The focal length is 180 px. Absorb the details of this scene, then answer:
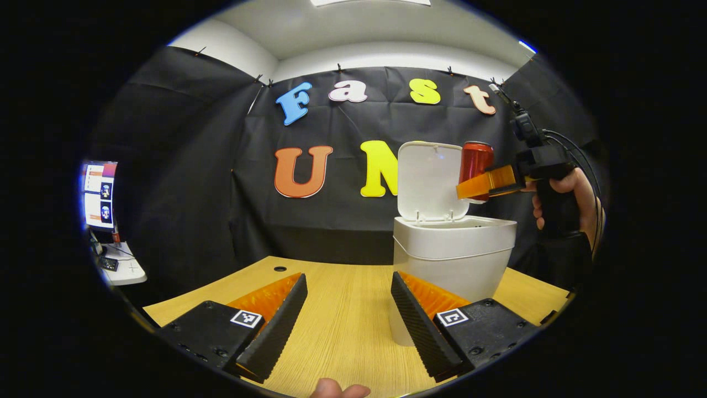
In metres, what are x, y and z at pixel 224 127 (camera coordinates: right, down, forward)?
(-0.641, -0.428, 0.645)

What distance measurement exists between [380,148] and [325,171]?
278 millimetres

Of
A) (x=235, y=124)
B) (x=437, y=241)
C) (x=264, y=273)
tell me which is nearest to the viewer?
(x=437, y=241)

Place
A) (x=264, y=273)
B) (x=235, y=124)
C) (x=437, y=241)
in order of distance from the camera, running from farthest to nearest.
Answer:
1. (x=235, y=124)
2. (x=264, y=273)
3. (x=437, y=241)

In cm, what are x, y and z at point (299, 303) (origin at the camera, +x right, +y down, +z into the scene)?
(-4.0, 8.9, 11.2)

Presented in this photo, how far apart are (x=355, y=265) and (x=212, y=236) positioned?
26.99 inches

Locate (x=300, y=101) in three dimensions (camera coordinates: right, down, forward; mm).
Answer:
(-289, -654, 831)

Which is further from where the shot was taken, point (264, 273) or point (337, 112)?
point (337, 112)

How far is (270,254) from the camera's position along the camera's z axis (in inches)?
30.89

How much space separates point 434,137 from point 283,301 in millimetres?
915

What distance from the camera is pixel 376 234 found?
73.1cm

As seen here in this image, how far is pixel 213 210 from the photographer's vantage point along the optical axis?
0.635 meters

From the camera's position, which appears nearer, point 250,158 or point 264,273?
point 264,273

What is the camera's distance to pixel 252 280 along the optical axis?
449mm

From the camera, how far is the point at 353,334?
0.254 metres

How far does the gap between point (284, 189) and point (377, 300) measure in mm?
650

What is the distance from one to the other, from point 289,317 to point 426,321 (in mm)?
83

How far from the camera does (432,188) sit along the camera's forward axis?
0.359m

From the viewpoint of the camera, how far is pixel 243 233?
0.762 meters

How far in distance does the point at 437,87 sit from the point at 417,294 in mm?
1184

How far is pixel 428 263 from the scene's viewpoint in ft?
0.599

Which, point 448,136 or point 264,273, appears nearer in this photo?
point 264,273

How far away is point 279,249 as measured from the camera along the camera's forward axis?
0.775 metres
